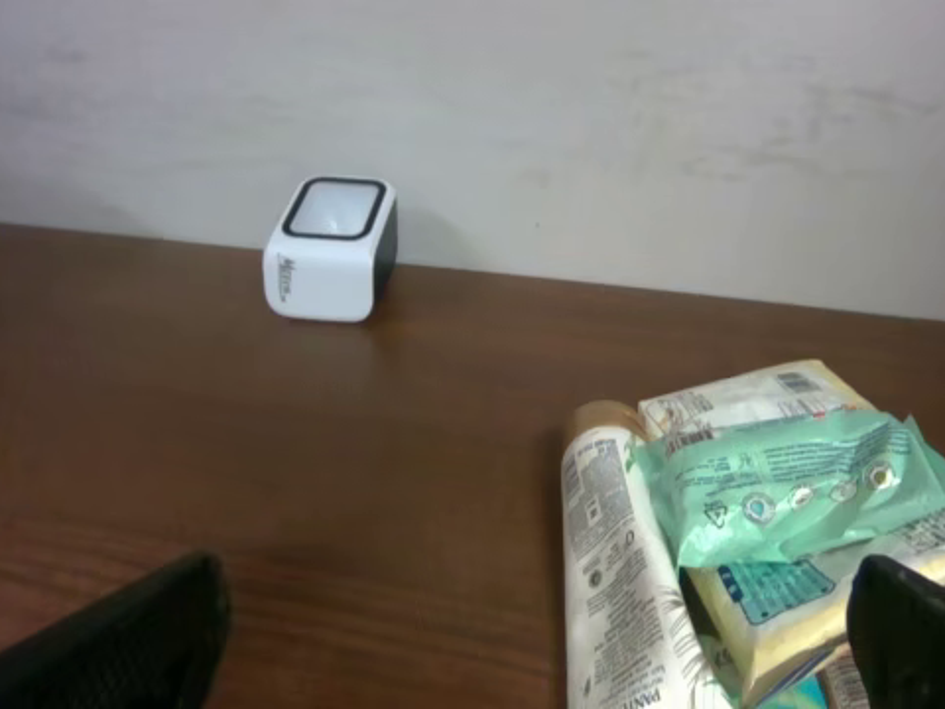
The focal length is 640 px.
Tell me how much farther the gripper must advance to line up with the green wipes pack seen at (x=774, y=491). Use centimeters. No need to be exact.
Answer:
That'd be 14 centimeters.
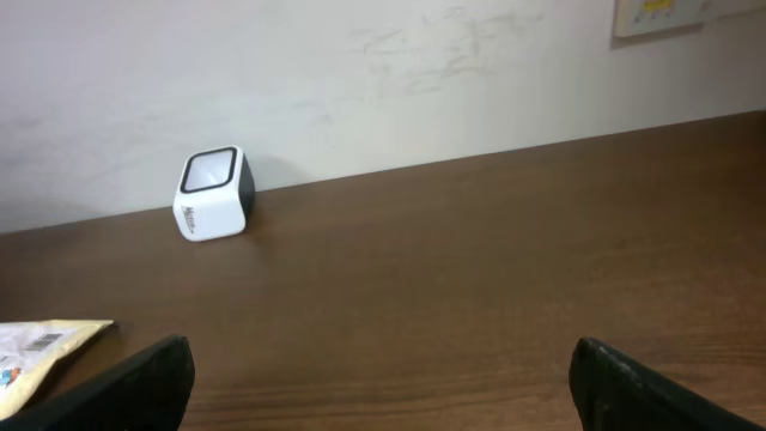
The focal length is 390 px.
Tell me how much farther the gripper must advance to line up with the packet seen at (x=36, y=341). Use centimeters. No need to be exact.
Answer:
That'd be 19 centimeters.
